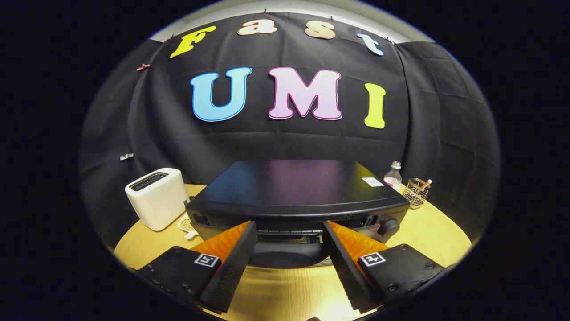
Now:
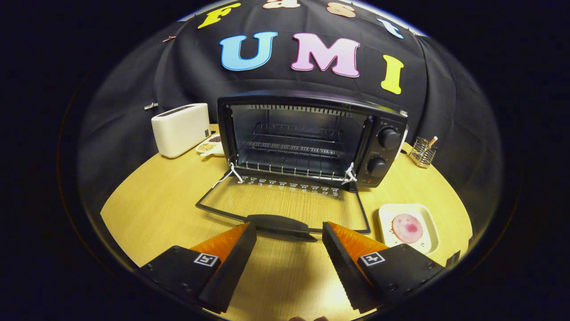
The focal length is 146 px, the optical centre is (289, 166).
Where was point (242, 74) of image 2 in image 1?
[216, 126]
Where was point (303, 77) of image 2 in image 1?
[282, 127]
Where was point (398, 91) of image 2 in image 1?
[381, 124]
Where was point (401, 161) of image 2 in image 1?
hidden
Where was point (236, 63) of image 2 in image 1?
[208, 112]
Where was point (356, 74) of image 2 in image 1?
[339, 115]
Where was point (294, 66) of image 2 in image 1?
[271, 114]
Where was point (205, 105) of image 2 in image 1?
[178, 173]
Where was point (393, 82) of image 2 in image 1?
[376, 115]
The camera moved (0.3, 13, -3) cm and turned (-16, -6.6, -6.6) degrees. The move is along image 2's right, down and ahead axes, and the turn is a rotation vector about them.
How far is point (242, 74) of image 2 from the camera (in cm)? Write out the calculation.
Same point in image 1: (216, 126)
Lens distortion: too large to triangulate
Depth by eye ≈ 56.8 cm
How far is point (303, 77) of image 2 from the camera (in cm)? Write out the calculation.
Same point in image 1: (282, 127)
Lens distortion: too large to triangulate
Depth by eye ≈ 58.4 cm
